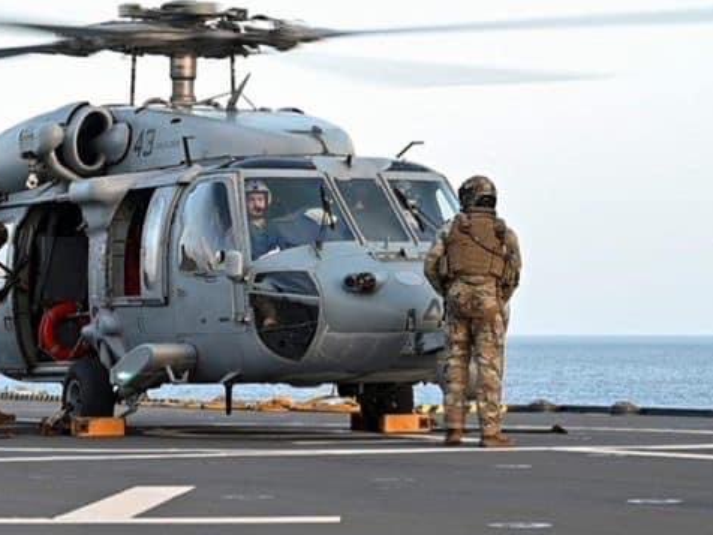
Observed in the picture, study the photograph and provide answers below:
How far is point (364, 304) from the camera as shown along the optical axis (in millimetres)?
18218

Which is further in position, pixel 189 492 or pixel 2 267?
pixel 2 267

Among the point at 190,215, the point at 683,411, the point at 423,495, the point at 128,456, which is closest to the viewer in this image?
the point at 423,495

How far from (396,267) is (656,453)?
136 inches

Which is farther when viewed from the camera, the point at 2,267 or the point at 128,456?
the point at 2,267

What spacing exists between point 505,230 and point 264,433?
3.58 meters

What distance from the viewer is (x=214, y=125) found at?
785 inches

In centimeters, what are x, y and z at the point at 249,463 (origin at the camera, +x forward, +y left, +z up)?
(1475, 66, -122)

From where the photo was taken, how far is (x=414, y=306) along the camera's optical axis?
721 inches

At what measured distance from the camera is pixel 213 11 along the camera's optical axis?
19.9 metres

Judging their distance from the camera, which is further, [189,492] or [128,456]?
[128,456]

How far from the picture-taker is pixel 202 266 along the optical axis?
18.9 m

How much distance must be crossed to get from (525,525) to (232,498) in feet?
6.79

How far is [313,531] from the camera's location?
384 inches

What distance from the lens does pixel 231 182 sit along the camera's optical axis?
18788 millimetres

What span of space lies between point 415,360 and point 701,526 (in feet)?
28.5

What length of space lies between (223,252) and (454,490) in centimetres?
681

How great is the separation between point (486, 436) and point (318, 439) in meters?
2.22

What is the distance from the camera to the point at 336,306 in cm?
1817

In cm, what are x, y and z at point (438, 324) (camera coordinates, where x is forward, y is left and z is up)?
(1833, -63, -44)

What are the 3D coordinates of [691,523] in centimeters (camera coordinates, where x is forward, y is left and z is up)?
(1008, -141, -108)

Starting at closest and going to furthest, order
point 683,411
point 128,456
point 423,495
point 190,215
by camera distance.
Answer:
point 423,495 → point 128,456 → point 190,215 → point 683,411

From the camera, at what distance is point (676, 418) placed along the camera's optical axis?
2250cm
